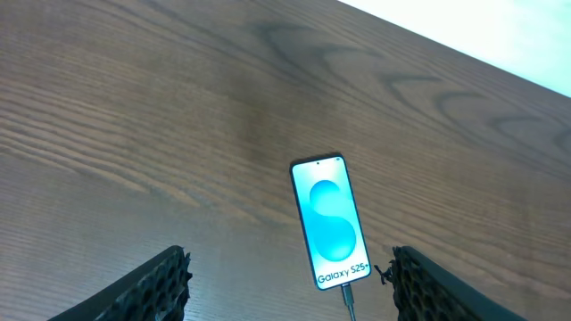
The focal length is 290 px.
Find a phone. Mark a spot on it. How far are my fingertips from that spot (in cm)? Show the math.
Where the fingertips would meet: at (285, 263), depth ~ 9.5 cm
Phone: at (334, 235), depth ~ 36.1 cm
Ahead = object depth - fingertip depth = 36.1 - 9.5 = 26.6 cm
Right of the fingertips ~ 5.8 cm
Down from the fingertips ~ 5.9 cm
Total distance = sqrt(ahead**2 + right**2 + down**2) = sqrt(26.6**2 + 5.8**2 + 5.9**2) = 27.9 cm
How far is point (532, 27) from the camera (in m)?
0.409
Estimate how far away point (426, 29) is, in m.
0.458
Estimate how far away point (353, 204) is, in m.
0.374
